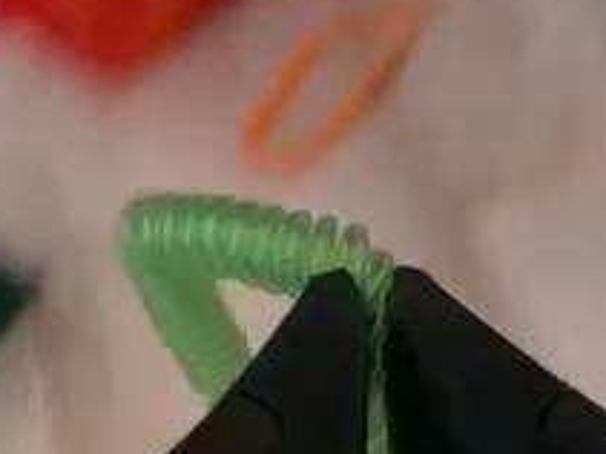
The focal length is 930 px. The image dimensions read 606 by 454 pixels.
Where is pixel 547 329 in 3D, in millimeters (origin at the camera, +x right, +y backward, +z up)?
(65, -249, -26)

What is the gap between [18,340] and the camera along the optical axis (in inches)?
12.10

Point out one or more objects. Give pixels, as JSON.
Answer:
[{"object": "green band", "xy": [225, 283]}]

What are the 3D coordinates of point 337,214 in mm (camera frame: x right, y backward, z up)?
(10, -286, 4)

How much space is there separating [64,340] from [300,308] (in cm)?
22.2

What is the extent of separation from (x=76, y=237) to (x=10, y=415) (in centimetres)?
6.2

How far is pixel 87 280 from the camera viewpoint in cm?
30.8

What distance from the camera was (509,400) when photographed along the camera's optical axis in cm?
7.5

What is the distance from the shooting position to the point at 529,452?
6.7cm

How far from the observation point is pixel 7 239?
1.074ft

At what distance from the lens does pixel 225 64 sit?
32.7 centimetres

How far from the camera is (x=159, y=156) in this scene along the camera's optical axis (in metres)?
0.320

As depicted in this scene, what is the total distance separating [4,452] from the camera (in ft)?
0.954

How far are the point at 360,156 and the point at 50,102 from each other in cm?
13.0
